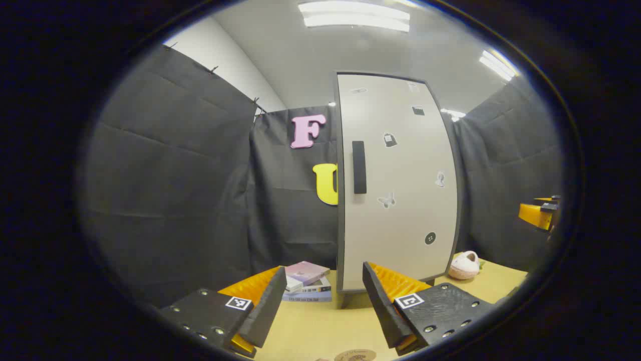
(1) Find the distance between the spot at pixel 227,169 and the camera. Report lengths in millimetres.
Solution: Approximately 987 mm.
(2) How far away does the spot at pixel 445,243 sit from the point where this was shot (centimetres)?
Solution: Approximately 36.4 cm.
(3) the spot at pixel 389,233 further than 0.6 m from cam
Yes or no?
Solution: No.
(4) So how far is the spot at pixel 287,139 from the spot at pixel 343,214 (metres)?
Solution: Approximately 1.066 m.
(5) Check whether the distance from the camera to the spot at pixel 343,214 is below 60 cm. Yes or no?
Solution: Yes.
